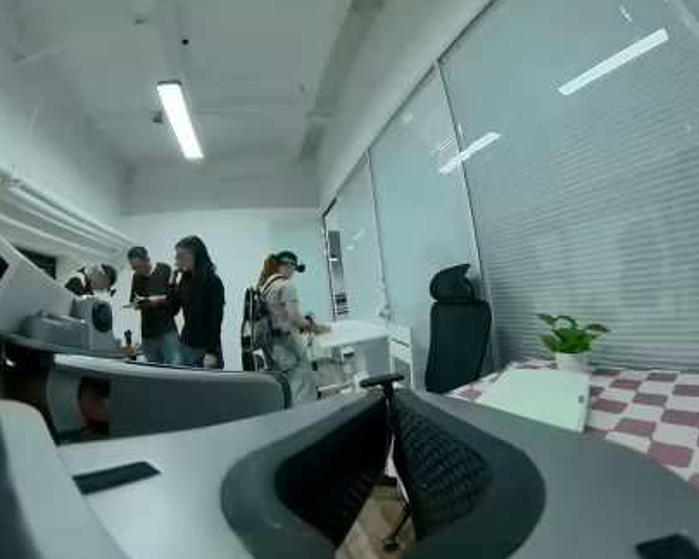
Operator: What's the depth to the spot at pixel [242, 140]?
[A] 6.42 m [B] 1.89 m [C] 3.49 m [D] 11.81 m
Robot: [C] 3.49 m
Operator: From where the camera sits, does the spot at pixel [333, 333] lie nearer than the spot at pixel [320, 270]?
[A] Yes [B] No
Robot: [A] Yes
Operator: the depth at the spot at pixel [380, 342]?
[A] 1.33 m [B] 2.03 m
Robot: [B] 2.03 m
